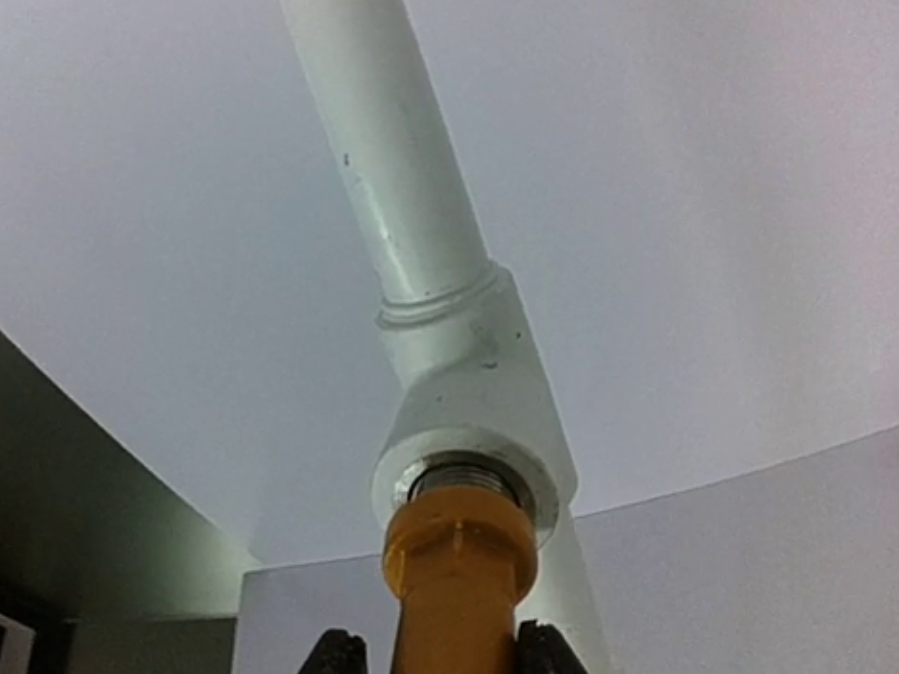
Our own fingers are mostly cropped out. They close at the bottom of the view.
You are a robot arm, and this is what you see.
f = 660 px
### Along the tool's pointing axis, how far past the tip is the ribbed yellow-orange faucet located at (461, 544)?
Estimated 0.015 m.

